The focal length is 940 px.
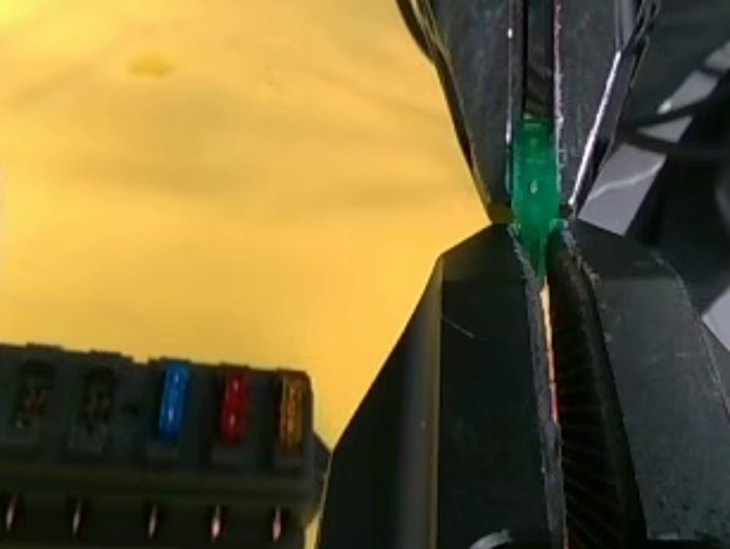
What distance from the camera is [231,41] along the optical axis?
405mm

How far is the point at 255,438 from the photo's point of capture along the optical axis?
0.775 feet

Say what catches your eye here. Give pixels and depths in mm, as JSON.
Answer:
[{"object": "single green fuse", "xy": [529, 177], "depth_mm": 97}]

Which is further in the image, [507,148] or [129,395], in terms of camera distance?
[129,395]

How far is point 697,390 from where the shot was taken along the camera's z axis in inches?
2.62

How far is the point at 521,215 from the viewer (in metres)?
0.095

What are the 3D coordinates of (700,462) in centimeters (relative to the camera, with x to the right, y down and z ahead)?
(2.2, 1.3, 6.3)

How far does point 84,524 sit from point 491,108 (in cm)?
16.4

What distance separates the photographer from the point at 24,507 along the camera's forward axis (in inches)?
8.92

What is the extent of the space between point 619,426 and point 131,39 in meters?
0.361

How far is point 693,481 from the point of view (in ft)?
0.202

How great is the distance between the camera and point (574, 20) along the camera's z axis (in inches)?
4.13

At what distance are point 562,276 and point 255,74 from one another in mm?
326

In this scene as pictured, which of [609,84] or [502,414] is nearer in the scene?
[502,414]

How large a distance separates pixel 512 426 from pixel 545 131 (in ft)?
0.152

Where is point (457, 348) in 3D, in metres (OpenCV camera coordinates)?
(0.007, 0.005, 0.072)

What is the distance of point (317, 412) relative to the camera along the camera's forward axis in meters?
0.280

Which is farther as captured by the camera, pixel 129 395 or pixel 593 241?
pixel 129 395
